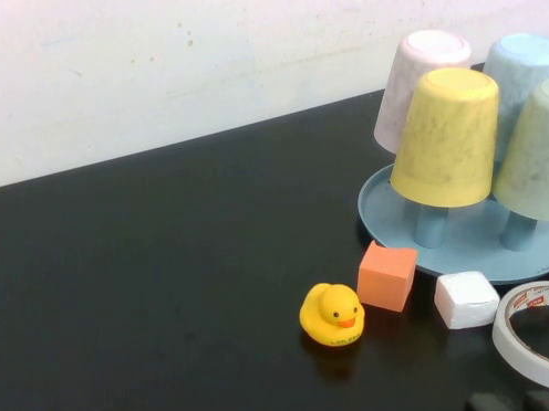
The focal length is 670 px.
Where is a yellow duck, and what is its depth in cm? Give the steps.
Location: (332, 315)
Edges: (300, 314), (363, 314)
Size in the image = 363 - 300 = 63 px
Physical size ~ 4.6 cm
Depth = focal length * physical size / size in the image = 670 * 4.6 / 63 = 48.9 cm
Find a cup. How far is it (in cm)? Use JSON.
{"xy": [427, 50], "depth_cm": 54.9}
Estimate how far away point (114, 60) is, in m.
0.661
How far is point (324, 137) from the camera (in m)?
0.740
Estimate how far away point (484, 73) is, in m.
0.536
